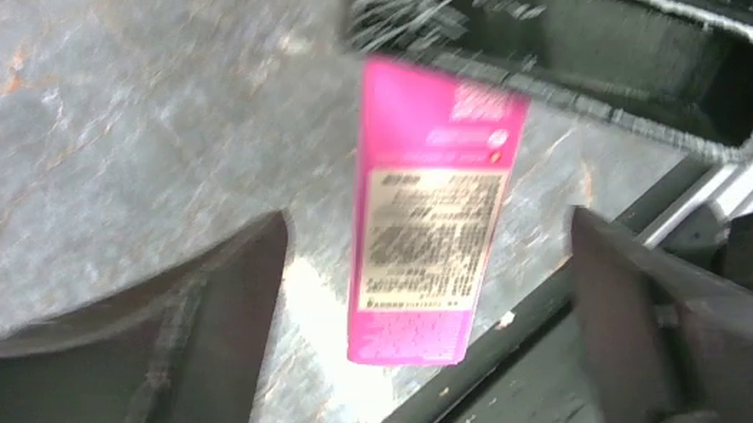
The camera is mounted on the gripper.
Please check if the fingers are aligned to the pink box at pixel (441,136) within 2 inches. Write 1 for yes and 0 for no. 1
